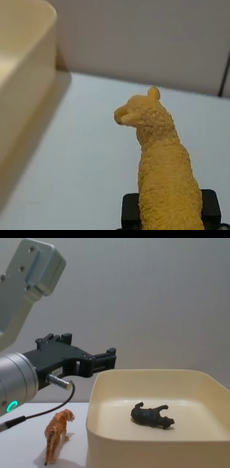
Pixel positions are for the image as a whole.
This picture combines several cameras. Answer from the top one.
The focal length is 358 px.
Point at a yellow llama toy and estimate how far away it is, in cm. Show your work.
Location: (165, 168)
Endpoints: (139, 188), (194, 177)
Span in the image = √((194 - 139)² + (188 - 177)²) = 56 px
Real span ≈ 2.6 cm
Depth = focal length · real span / span in the image = 358 · 2.6 / 56 = 16.6 cm
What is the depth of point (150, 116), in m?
0.173
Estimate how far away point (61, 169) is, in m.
0.298
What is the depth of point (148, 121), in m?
0.173
